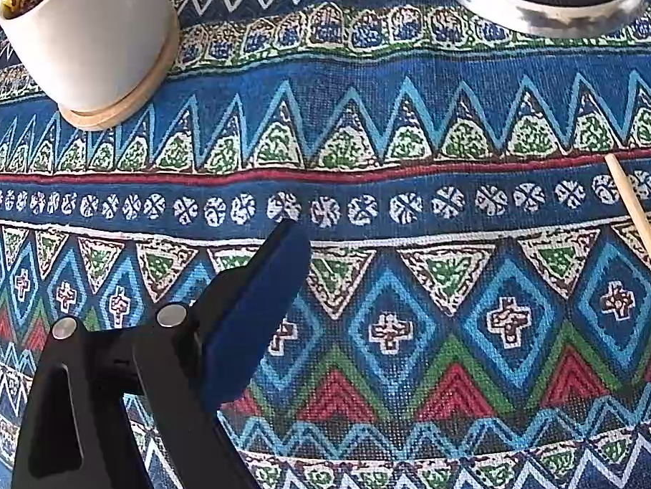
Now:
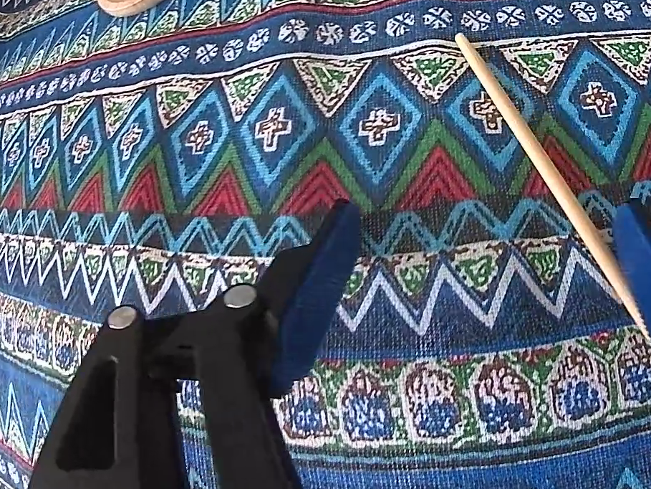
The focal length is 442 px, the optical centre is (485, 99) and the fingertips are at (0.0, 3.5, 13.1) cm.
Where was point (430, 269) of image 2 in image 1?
[451, 473]
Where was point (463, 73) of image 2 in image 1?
[478, 276]
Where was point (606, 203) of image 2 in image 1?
[620, 406]
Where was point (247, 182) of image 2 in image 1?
[255, 383]
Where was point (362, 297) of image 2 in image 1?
out of view
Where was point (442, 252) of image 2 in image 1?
[463, 460]
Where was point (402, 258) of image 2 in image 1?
[423, 463]
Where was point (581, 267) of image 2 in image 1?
[591, 464]
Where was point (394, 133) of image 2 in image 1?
[407, 342]
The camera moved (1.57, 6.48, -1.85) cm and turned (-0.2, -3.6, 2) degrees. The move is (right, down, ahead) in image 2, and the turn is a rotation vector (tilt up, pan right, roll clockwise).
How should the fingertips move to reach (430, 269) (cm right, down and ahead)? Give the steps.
Same point in image 1: (451, 473)
Lens distortion: too large to triangulate
Depth by eye ≈ 11.6 cm
Right of the camera ≈ -1.5 cm
Down from the camera ≈ 4.7 cm
Offset = (right, down, depth) − fingertips = (-1.5, 4.7, 11.6) − (0.0, 3.5, 13.1) = (-1.5, 1.2, -1.5) cm
Between the fingers? yes
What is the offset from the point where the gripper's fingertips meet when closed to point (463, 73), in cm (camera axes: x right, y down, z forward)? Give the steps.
Same point in image 1: (478, 276)
Lens distortion: small
Without the rotation = (478, 276) rotated by (0.2, 3.6, -2) degrees = (512, 274)
Disparity in y = 274 − 73 = 201 px
Pixels from centre = 274 − 99 = 175 px
Depth = (focal length × move down − pixels from centre × move ahead) ÷ disparity = (442 × 6.48 − 175 × (-1.85)) ÷ 201 = (2864.16 − (-323.75)) ÷ 201 = 3187.91 ÷ 201 = 15.9 cm
Right of the camera = (x − centre x) × depth ÷ focal length = (463 − 485) × 15.9 ÷ 442 = -0.8 cm
Down from the camera = (y − centre y) × depth ÷ focal length = (73 − 99) × 15.9 ÷ 442 = -0.9 cm
Offset = (right, down, depth) − fingertips = (-0.8, -0.9, 15.9) − (0.0, 3.5, 13.1) = (-0.8, -4.4, 2.8) cm
Between the fingers? no
